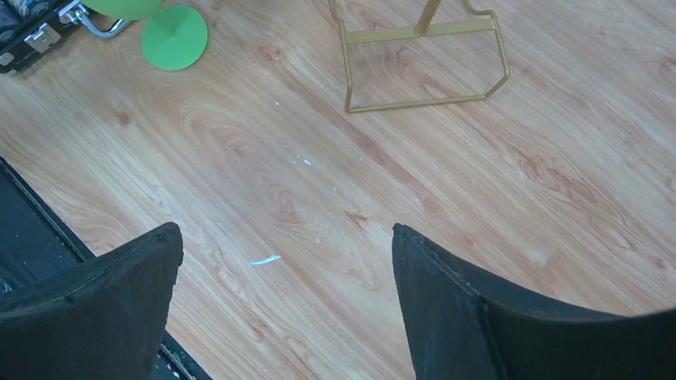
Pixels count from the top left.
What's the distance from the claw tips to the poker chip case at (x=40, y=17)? approx 0.40 metres
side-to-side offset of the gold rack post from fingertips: 0.12 metres right.
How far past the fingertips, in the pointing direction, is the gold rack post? Around 0.26 metres forward.
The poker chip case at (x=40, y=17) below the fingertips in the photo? No.
